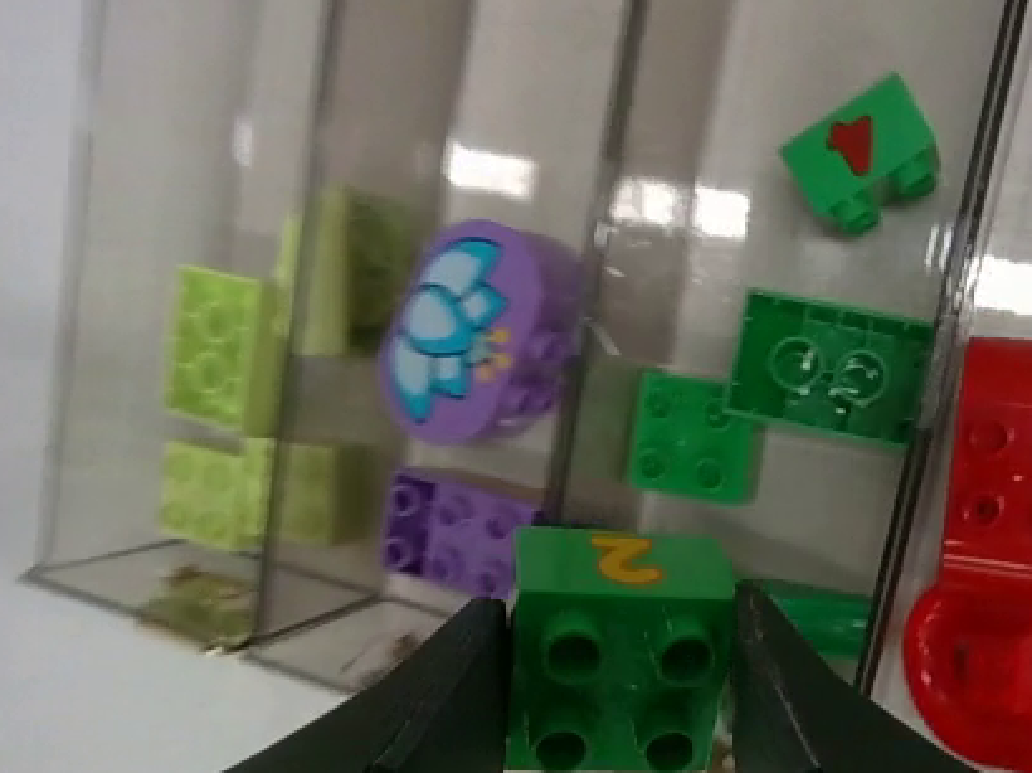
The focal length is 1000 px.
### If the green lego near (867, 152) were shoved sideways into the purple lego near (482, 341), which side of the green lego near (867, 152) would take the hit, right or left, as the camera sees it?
left

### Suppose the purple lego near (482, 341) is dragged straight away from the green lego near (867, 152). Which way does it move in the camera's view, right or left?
left

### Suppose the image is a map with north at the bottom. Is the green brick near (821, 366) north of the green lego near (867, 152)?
yes

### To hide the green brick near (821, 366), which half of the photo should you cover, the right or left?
right

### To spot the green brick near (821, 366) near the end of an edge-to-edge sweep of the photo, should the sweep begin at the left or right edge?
left

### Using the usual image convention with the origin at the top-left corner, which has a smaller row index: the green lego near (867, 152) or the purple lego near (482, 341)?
the green lego

